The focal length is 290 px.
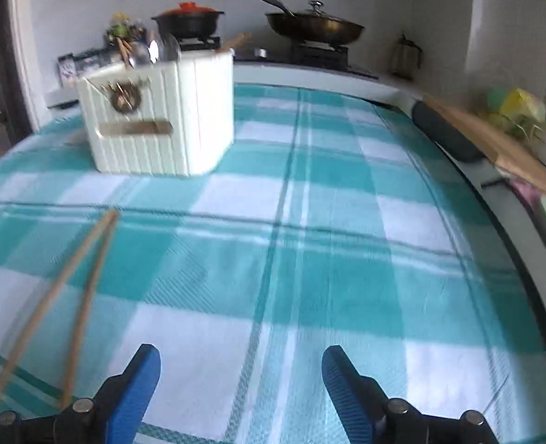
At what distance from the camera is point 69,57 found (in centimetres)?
63.2

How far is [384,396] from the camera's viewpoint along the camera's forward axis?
0.072 meters

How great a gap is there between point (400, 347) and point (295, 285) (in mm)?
84

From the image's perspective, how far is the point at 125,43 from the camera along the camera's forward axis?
29.6 cm

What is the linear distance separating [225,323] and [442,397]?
15.0 centimetres

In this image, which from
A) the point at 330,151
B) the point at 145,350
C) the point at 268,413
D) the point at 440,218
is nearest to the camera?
the point at 145,350

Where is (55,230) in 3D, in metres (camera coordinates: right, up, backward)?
(-0.211, 0.001, -0.221)

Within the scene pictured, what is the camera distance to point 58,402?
0.104 metres

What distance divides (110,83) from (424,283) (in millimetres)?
340

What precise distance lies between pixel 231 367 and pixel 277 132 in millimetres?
348

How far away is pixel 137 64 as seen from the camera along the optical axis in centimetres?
30.5

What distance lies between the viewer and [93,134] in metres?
0.270

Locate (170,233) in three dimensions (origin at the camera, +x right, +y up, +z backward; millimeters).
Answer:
(-84, -8, -225)

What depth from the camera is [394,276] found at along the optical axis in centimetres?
20.7

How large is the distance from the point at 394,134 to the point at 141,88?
42.3 cm

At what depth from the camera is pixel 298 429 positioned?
0.116 meters

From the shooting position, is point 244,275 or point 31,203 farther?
point 31,203

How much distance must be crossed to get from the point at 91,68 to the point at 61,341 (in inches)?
38.68

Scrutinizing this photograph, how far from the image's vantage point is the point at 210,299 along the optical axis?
177 millimetres

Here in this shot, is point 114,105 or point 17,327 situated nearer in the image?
point 17,327

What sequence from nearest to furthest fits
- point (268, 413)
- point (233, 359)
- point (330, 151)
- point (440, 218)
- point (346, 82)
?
1. point (268, 413)
2. point (233, 359)
3. point (440, 218)
4. point (330, 151)
5. point (346, 82)

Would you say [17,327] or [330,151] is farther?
[330,151]

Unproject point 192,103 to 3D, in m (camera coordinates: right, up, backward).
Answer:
(-0.072, 0.115, -0.247)
